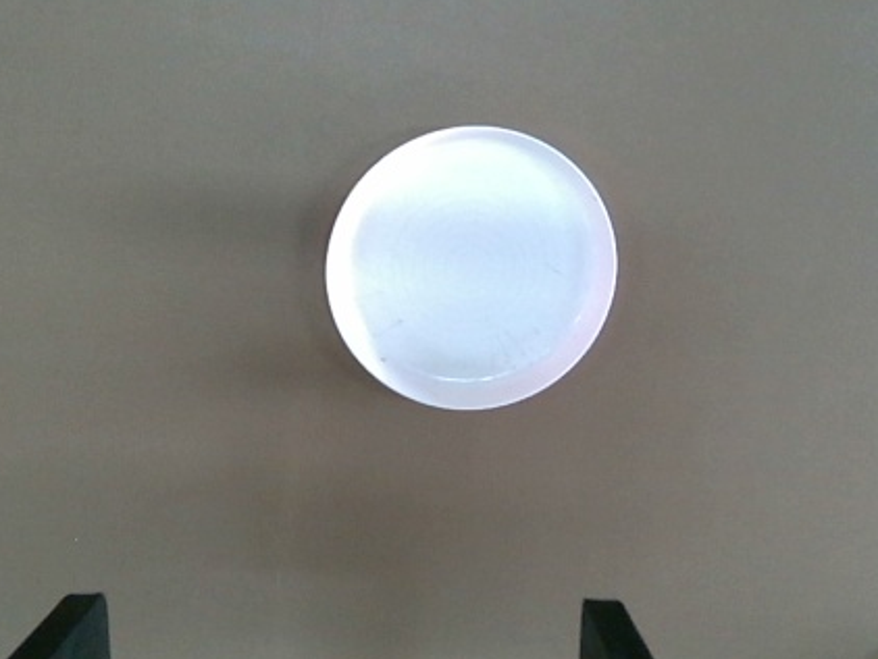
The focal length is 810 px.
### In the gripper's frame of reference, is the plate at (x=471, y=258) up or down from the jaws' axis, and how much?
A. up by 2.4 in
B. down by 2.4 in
A

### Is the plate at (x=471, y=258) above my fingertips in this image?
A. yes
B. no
A

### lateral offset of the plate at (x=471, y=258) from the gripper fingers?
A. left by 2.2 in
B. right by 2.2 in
B

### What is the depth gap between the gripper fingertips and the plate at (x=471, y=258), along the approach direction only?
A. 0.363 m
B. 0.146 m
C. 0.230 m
A

